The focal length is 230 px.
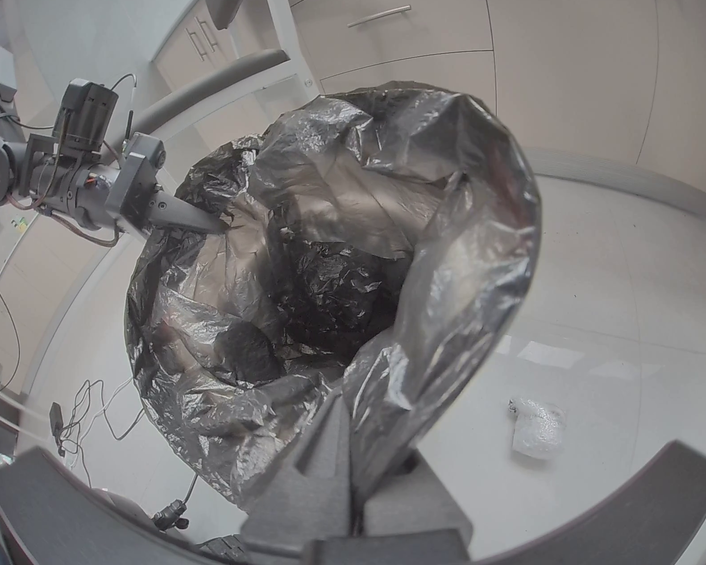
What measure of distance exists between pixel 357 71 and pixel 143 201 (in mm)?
589

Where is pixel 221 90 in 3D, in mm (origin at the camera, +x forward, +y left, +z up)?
(245, 197, 282)

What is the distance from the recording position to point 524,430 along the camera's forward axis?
0.231m

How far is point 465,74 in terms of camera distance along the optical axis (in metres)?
0.356

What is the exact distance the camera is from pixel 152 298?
0.549 ft

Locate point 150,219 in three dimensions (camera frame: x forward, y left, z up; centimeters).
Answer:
(15.3, 17.5, 5.1)

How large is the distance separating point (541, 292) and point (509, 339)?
0.377ft

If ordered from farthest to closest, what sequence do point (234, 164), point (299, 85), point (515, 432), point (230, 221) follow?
1. point (299, 85)
2. point (515, 432)
3. point (230, 221)
4. point (234, 164)

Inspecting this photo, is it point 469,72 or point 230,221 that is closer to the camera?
point 230,221

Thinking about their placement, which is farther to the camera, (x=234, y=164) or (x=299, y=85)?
(x=299, y=85)

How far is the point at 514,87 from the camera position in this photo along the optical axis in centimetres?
32.7

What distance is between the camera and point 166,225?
0.542ft

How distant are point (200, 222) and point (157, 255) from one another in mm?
52

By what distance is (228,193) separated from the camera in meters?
0.173

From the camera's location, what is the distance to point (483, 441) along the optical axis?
26.5 centimetres

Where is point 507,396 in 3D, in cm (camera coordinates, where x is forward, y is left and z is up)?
(28.6, -22.7, -17.0)

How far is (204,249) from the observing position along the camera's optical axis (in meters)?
0.189

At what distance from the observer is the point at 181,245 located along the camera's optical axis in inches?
7.24

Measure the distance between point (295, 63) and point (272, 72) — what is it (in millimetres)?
46

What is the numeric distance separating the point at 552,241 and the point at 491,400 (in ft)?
1.145

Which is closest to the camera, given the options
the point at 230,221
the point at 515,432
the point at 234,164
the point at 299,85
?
the point at 234,164

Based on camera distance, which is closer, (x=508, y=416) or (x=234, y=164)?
(x=234, y=164)

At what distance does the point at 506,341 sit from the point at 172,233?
465 mm
